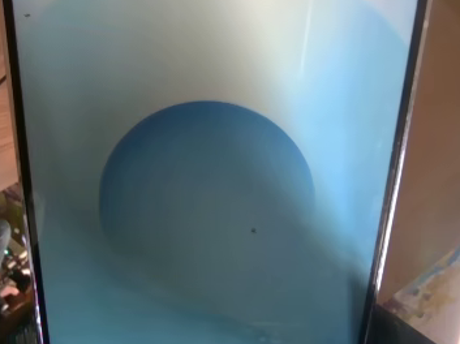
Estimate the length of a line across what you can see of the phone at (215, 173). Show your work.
Real size ≈ 6.8 cm
Edge pixels: (21, 173), (399, 173)
Apparent size = 399 − 21 = 378 px
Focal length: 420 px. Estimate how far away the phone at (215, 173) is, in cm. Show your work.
Depth = focal length × real size ÷ apparent size = 420 × 6.8 ÷ 378 = 7.6 cm
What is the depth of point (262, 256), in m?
0.081
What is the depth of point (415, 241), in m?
0.962
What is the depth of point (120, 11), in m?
0.067
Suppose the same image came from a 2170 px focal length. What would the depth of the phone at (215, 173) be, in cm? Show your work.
Depth = focal length × real size ÷ apparent size = 2170 × 6.8 ÷ 378 = 39.0 cm
